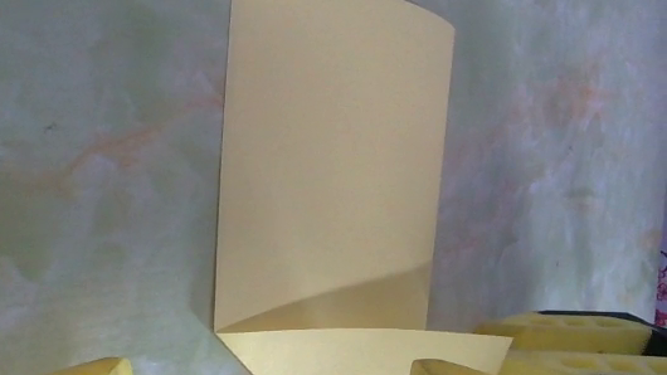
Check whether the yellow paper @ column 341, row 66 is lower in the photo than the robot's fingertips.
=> No.
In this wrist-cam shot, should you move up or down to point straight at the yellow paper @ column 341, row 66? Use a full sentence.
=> In the camera picture, the vertical way to aim at the yellow paper @ column 341, row 66 is up.
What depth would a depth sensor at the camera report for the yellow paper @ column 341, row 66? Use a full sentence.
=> In camera coordinates, the yellow paper @ column 341, row 66 has a depth of 5.9 inches.
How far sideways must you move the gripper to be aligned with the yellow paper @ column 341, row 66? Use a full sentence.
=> The arm's lateral step to align the jaws with the yellow paper @ column 341, row 66 is 0.8 inches to the right.
